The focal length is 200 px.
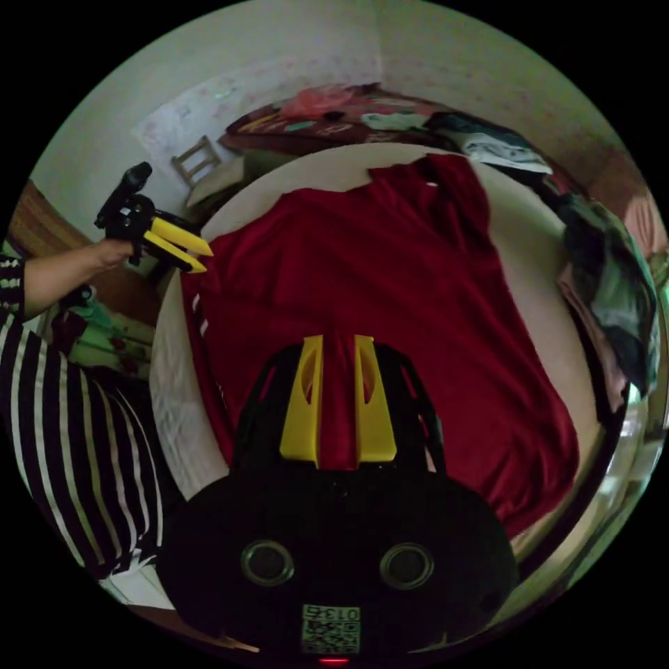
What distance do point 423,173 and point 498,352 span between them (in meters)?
0.304

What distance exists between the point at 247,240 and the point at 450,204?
31.1 centimetres

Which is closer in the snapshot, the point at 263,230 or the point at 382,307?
the point at 382,307

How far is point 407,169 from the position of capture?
253 mm

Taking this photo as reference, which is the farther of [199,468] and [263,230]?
[263,230]

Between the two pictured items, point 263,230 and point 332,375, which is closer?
point 332,375

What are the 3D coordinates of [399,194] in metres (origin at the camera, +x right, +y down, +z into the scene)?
(0.099, -0.227, 0.245)

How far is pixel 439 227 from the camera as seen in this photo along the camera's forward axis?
0.734 ft

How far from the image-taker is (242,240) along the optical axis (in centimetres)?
26.3

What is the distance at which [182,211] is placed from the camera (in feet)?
3.441

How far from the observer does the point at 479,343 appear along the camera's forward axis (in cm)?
18.0

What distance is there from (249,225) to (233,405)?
276 millimetres

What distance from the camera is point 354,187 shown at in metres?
0.268

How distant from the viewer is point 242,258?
255 mm

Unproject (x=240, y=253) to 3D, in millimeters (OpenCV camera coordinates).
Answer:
(-145, -131, 259)

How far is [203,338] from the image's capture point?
0.226m

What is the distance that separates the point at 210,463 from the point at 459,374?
0.315 meters

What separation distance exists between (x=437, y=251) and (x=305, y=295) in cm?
17.7

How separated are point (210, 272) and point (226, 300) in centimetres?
6.6

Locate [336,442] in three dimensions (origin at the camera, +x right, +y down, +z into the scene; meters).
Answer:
(0.000, 0.098, 0.172)

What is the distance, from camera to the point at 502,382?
0.536ft
